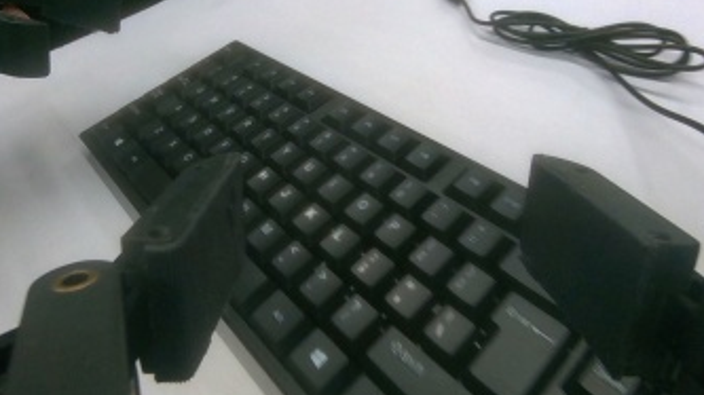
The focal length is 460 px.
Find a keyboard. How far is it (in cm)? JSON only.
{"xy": [390, 309], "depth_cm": 16.9}
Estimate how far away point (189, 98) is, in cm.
29.2
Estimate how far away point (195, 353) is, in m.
0.074
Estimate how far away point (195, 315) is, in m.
0.073
